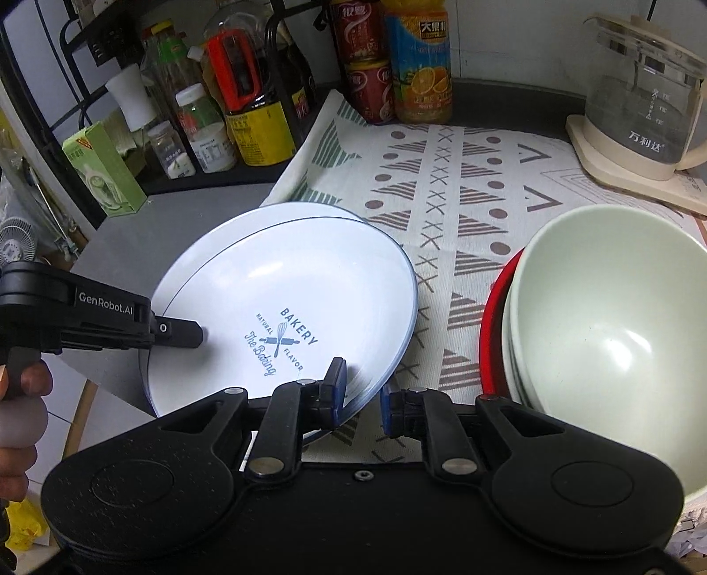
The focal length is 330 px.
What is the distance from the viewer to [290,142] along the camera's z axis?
0.341 meters

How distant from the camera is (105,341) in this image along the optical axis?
0.408ft

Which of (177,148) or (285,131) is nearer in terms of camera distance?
(285,131)

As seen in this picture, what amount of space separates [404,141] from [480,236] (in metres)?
0.183

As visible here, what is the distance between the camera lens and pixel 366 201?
1.054 feet

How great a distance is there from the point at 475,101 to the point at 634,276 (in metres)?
0.362

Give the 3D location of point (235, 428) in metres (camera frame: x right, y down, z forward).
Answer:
(-0.033, 0.036, 0.076)

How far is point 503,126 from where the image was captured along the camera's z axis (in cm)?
37.0

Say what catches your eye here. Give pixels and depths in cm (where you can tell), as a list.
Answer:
- pale green bowl (610, 332): 16.4 cm
- red bowl (491, 319): 14.1 cm
- glass kettle (641, 102)
- patterned mat (464, 177): 32.2 cm
- green carton (102, 173): 35.1 cm
- juice bottle (420, 67): 32.5 cm

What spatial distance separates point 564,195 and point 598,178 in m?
0.061

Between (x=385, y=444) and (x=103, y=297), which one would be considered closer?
(x=103, y=297)

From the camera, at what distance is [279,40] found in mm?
304

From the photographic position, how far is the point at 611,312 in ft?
0.527

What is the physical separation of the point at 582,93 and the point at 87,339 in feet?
2.017

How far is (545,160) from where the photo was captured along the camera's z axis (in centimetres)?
32.1

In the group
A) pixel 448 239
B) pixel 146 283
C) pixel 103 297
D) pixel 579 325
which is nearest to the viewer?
pixel 103 297

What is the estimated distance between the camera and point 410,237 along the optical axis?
0.923 feet

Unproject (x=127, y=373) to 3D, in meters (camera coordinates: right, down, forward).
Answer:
(-0.229, 0.080, 0.253)
